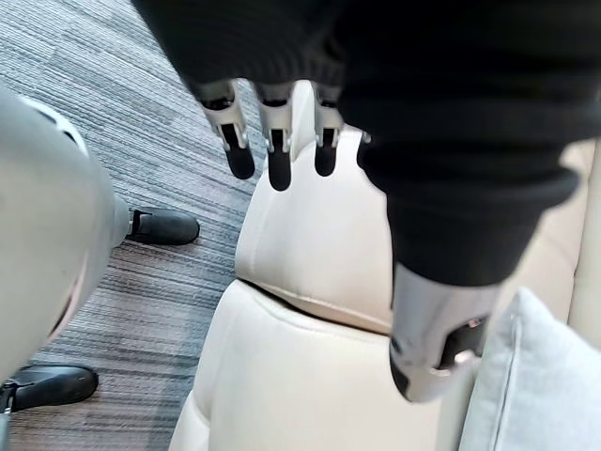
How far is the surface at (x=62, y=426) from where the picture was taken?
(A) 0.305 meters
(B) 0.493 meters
B
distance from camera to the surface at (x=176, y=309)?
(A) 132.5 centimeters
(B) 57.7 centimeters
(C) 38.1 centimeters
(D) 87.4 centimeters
B
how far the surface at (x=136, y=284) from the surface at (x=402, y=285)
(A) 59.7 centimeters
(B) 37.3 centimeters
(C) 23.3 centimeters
A
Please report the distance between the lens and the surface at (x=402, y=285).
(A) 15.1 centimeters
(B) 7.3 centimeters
B
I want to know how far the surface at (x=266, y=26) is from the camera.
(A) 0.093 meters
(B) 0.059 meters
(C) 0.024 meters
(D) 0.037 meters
B
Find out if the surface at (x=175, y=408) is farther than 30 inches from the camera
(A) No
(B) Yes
A
